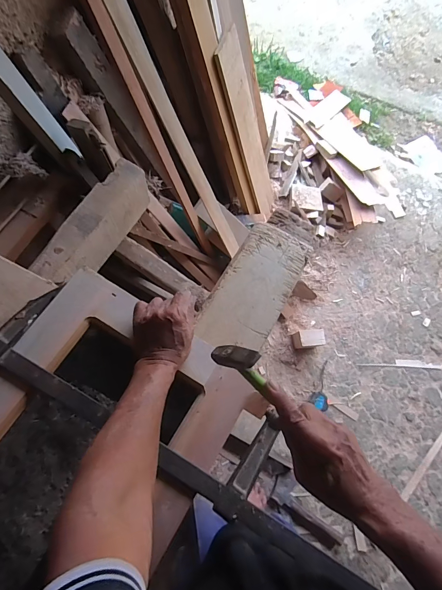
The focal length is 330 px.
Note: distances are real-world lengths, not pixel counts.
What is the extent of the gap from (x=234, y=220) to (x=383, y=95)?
1542 mm

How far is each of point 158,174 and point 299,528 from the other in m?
1.27

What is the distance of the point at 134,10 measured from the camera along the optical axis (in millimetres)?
817

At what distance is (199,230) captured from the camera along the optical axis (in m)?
1.09

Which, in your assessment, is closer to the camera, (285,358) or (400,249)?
(285,358)

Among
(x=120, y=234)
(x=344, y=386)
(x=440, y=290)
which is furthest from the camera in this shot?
(x=440, y=290)

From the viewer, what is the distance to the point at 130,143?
0.99 metres

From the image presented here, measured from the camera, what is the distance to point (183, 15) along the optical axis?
78.0 centimetres

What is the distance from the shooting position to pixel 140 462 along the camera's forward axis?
1.087 feet

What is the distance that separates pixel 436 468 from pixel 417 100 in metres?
1.94

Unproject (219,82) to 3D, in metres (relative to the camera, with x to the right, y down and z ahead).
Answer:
(-0.005, -0.589, 0.922)

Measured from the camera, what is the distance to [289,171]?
5.154ft

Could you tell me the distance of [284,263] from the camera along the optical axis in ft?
2.25

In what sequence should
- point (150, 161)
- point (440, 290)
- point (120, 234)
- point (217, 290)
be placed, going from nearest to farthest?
point (217, 290) → point (120, 234) → point (150, 161) → point (440, 290)

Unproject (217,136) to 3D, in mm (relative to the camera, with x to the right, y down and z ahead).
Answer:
(-11, -500, 1050)

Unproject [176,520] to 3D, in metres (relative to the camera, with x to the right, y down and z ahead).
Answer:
(-0.061, 0.306, 0.452)

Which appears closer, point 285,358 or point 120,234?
point 120,234

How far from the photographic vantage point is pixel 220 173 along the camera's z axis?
1292 millimetres

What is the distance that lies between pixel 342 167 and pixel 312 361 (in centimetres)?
88.2

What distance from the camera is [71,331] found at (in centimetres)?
52.5

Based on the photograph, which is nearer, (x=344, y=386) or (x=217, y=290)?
(x=217, y=290)

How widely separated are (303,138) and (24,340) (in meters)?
1.59

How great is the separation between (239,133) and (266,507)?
48.89 inches
